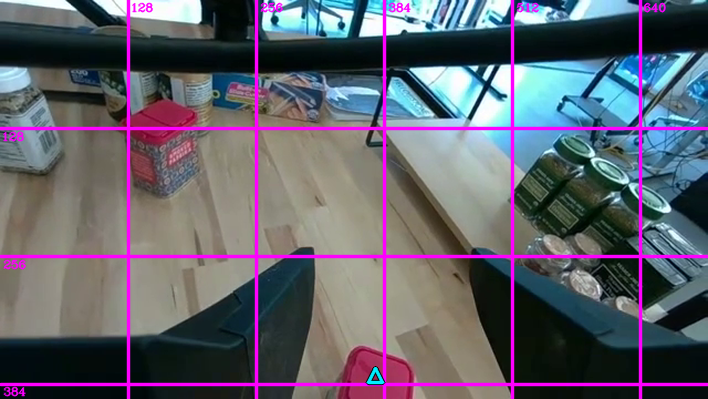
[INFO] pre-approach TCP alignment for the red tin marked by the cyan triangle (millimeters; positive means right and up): [-1, -135]
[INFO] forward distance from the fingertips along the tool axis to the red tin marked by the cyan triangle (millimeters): 85
